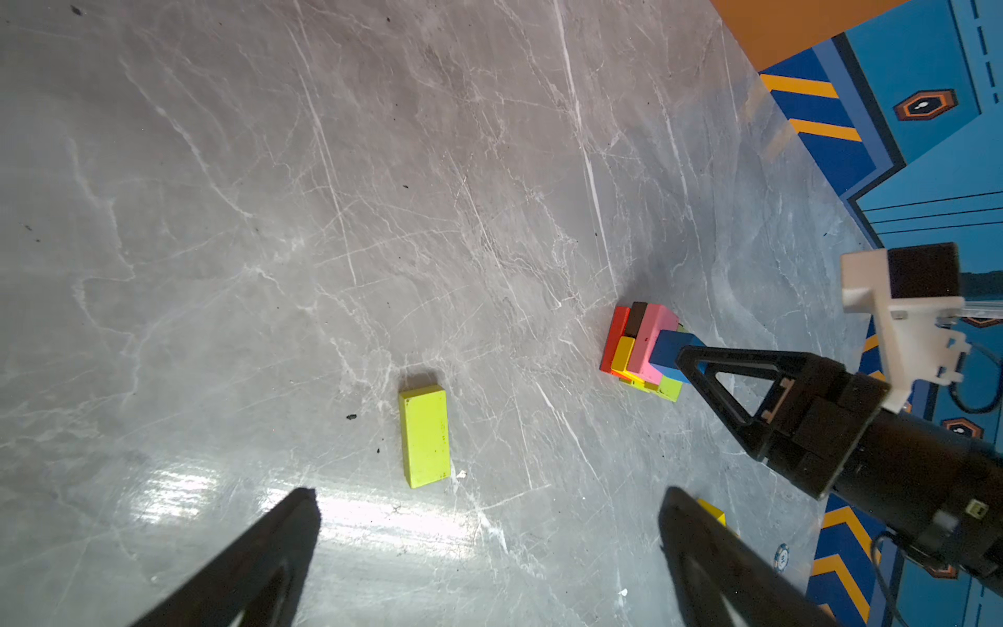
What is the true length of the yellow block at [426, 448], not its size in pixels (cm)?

I'd put the yellow block at [426, 448] at 6.4 centimetres.

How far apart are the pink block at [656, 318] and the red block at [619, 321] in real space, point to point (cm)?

About 3.6 centimetres.

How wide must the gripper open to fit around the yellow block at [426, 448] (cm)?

3.1 centimetres or so.

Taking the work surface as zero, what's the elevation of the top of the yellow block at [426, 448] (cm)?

Its top is 1.5 centimetres up.

